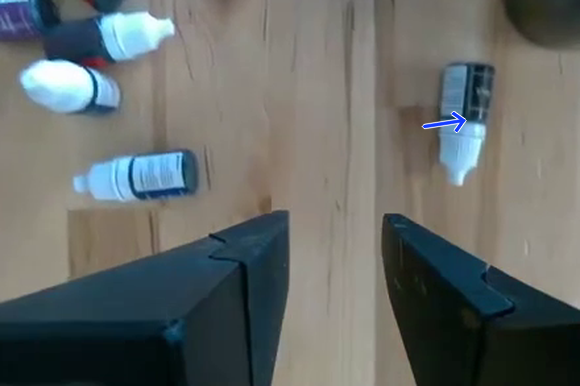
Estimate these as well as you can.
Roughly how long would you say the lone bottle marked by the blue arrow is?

0.049 m

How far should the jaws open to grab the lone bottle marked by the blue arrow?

0.017 m

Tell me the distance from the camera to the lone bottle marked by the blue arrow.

0.167 m

